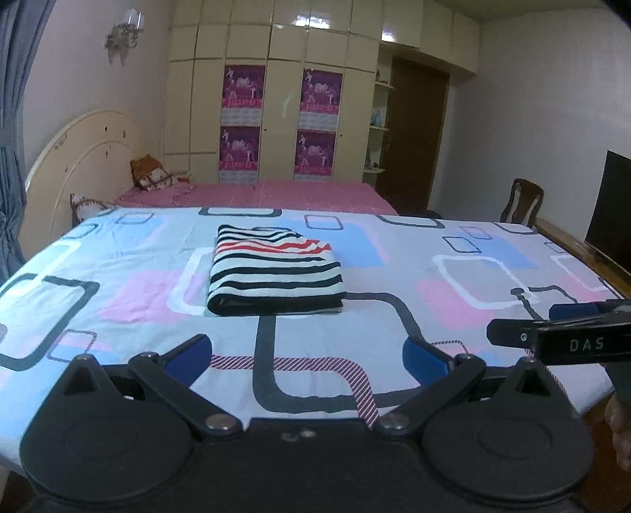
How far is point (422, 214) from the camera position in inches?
143.03

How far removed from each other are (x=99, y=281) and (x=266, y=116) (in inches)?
100.15

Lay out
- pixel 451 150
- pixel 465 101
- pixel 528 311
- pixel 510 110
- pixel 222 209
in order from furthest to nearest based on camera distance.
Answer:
pixel 451 150 > pixel 465 101 > pixel 510 110 > pixel 222 209 > pixel 528 311

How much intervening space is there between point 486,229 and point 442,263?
1.579 ft

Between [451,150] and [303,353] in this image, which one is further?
[451,150]

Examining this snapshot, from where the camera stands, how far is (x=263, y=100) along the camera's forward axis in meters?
2.433

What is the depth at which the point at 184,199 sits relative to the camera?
73.10 inches

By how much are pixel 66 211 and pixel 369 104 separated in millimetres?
2746

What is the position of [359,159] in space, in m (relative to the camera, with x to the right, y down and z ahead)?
(0.510, -1.139, 2.889)

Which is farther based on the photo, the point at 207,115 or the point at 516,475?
the point at 207,115

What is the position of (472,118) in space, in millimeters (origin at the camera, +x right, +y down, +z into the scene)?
(1894, -1752, 2726)

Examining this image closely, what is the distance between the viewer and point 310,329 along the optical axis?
0.427 m

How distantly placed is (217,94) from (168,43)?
784mm

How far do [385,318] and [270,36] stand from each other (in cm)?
283.0

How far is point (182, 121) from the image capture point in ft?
7.772

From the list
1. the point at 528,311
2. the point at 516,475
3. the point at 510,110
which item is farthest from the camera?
the point at 510,110

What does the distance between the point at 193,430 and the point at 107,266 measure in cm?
58.3

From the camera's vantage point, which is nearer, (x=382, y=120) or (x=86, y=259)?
(x=86, y=259)

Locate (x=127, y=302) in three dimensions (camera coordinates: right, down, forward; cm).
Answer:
(-29.9, 5.4, 41.3)

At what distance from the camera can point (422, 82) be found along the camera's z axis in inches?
113.14

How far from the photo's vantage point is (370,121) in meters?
2.708

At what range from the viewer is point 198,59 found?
209.2 centimetres

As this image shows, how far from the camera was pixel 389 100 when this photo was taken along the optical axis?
295.1 centimetres
